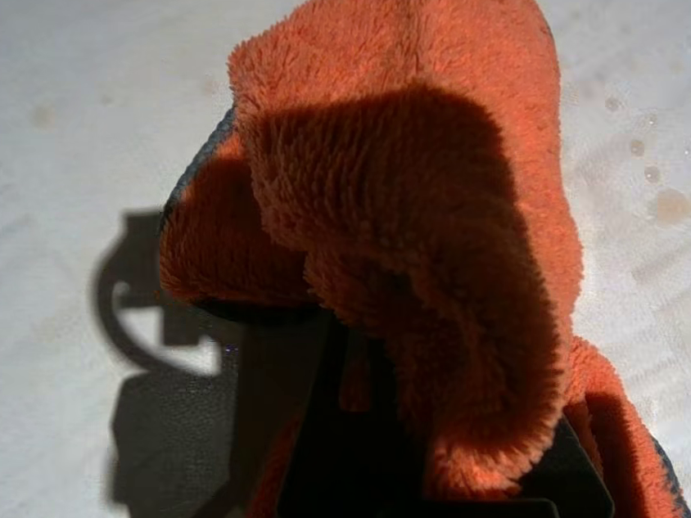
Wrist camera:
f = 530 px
The distance between the camera and point (159, 489) comes out to 14.1 centimeters.
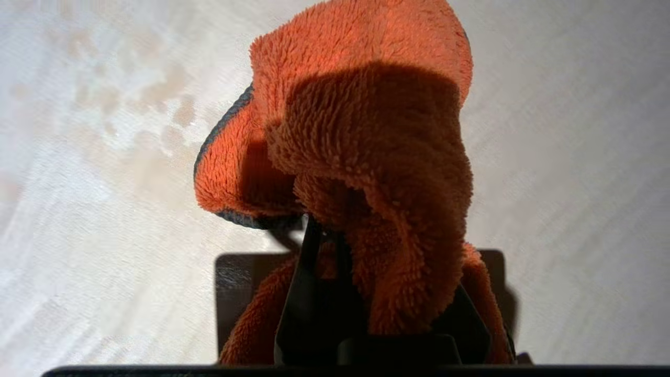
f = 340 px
The distance between the camera and point (268, 179) comes out to 11.8 centimeters.
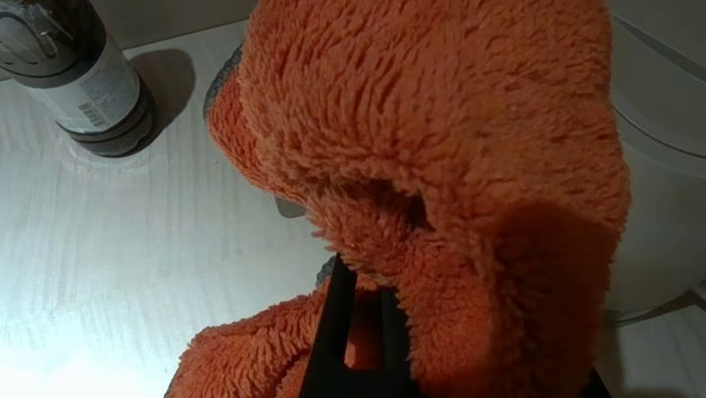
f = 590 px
The distance between the camera and point (108, 238) comes out to 41.4 centimeters.
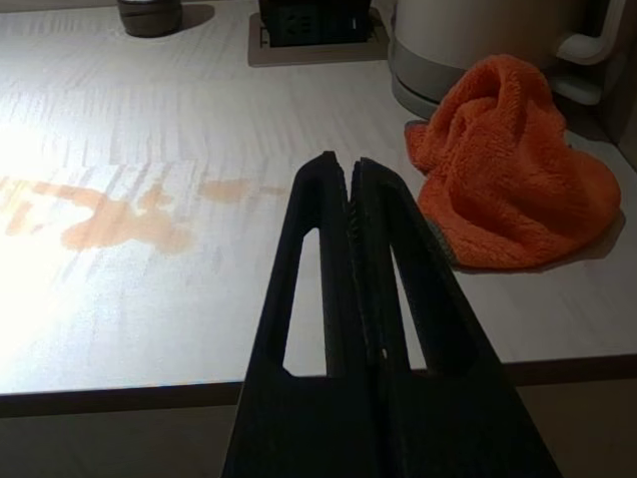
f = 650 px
The distance between the camera and the orange-brown spill stain located at (109, 215) comes out to 41.0 centimeters.
